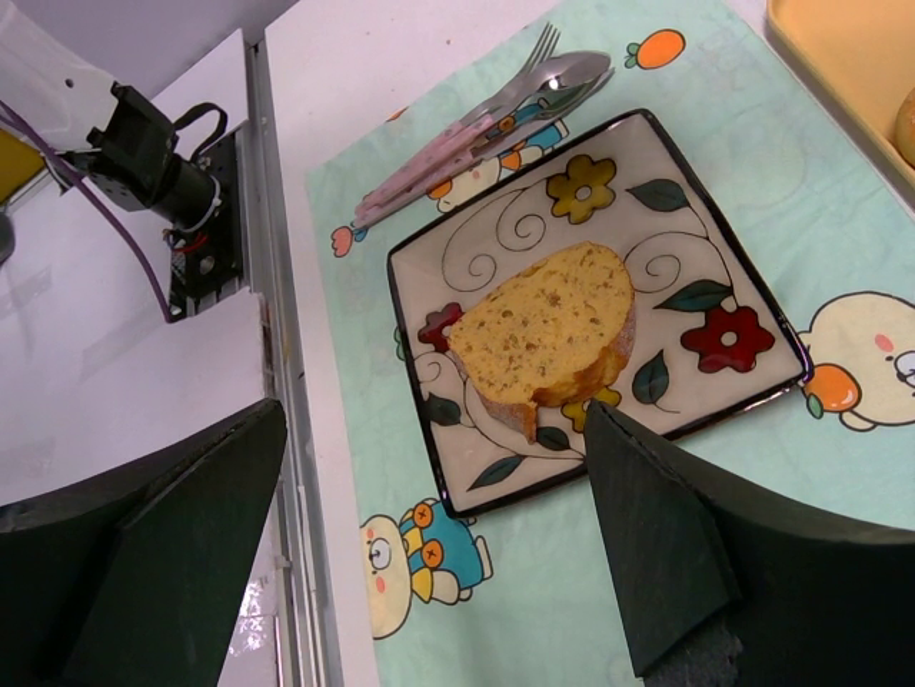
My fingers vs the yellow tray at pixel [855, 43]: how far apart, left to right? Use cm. Right by 23.9 cm.
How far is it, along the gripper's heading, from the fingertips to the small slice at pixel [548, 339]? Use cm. Roughly 12.7 cm.
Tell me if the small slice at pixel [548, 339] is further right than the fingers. Yes.
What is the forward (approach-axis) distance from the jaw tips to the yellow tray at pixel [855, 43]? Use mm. Roughly 267 mm.
